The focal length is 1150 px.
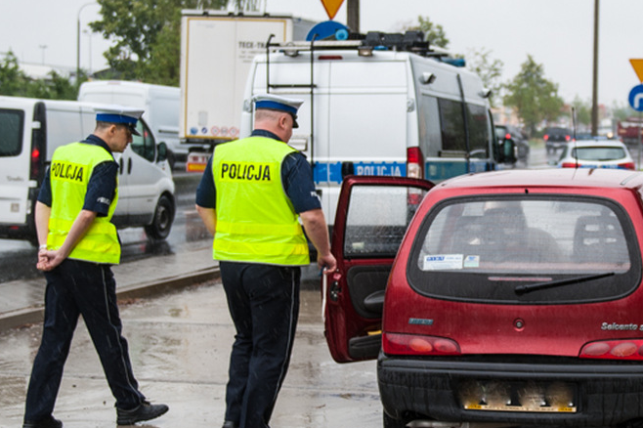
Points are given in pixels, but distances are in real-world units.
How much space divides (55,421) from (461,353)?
93.4 inches

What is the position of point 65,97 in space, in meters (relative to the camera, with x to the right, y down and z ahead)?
(-10.13, -4.63, 46.06)

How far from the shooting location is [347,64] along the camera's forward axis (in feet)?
40.1

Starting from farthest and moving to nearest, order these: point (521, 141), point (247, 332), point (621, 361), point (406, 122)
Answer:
point (521, 141), point (406, 122), point (247, 332), point (621, 361)

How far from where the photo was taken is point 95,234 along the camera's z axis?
20.8ft

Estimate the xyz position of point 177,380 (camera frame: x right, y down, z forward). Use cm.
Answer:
(-96, 111, 770)

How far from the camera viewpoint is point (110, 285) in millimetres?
6480

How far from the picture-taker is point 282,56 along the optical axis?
40.9 feet

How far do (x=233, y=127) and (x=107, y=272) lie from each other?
13243 mm

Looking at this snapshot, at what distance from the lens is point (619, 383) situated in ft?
16.7

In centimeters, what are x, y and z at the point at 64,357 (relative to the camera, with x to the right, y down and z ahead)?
(-141, 79, 640)

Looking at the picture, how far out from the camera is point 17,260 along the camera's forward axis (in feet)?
48.0

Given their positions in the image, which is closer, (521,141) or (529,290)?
(529,290)

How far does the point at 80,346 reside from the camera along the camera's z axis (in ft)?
29.0

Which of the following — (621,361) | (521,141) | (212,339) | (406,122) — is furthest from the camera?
(521,141)

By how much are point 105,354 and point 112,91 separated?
2688cm

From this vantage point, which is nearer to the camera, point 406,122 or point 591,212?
point 591,212

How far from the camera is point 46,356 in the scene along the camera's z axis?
6.34 metres

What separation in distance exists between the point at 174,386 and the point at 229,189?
204 centimetres

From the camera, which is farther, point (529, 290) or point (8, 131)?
point (8, 131)

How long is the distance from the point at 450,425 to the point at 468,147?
947cm

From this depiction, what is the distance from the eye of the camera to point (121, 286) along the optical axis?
38.0 ft

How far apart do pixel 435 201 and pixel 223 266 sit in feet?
3.86
